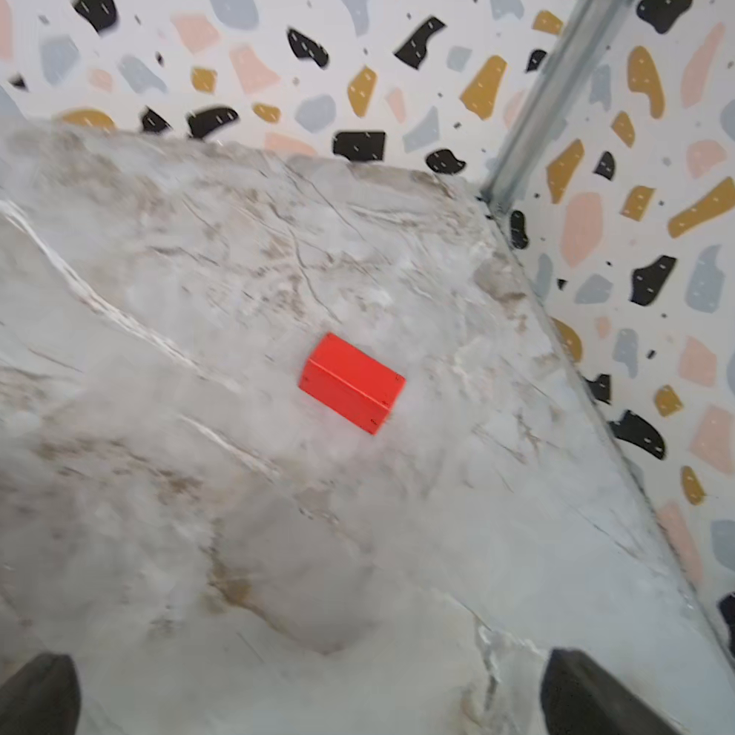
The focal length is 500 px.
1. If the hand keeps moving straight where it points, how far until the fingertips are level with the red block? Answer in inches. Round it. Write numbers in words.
Eight inches
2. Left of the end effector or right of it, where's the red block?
Right
